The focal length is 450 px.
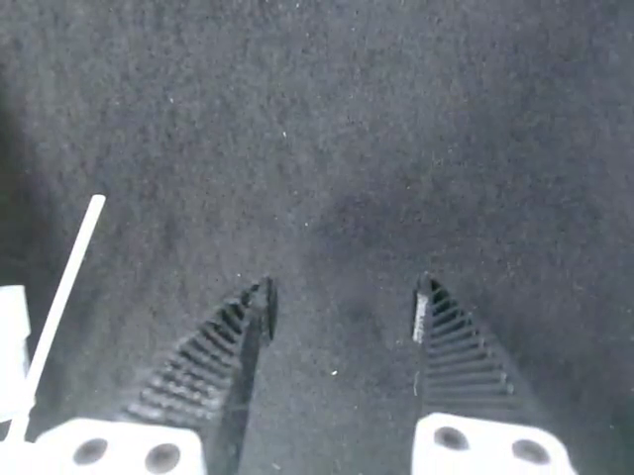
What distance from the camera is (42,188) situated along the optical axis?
0.154 m

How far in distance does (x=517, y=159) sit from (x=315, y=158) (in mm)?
65

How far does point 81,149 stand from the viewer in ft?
0.499

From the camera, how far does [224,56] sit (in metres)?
0.148

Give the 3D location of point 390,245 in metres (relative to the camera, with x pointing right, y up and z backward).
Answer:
(0.026, -0.005, -0.149)

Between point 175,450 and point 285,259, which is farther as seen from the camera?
point 285,259

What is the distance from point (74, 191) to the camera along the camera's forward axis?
0.153m

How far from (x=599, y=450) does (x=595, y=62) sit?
5.00 inches

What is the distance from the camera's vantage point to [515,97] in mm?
144

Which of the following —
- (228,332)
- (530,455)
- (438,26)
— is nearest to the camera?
(530,455)

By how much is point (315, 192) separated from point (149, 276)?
0.063 meters

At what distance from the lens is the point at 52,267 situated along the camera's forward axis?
0.155 m

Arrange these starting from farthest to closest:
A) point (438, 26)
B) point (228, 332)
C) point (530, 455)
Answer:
point (438, 26), point (228, 332), point (530, 455)

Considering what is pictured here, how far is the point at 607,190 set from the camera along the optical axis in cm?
14.4

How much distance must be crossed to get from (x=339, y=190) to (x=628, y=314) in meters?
0.102

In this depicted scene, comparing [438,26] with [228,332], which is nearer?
[228,332]

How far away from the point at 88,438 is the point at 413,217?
109mm

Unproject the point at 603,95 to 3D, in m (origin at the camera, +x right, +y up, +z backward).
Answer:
(0.093, 0.043, -0.143)

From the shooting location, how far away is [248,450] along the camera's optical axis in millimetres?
156

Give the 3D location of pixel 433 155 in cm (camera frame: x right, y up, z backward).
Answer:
(4.0, 2.5, -14.7)

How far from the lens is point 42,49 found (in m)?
0.151

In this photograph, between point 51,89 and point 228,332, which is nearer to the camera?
point 228,332
